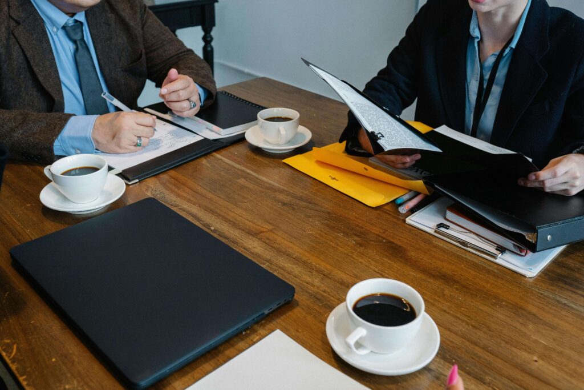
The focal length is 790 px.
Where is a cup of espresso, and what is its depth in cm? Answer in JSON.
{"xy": [382, 316], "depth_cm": 102.0}
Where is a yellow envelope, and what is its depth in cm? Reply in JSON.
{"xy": [355, 173], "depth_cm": 144.2}
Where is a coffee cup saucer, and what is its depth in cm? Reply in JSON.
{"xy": [384, 361], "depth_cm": 100.8}
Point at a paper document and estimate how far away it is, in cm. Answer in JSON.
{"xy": [376, 118], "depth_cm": 134.5}
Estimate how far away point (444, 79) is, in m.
1.643
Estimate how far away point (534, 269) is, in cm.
118.3
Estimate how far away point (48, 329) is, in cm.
106.4
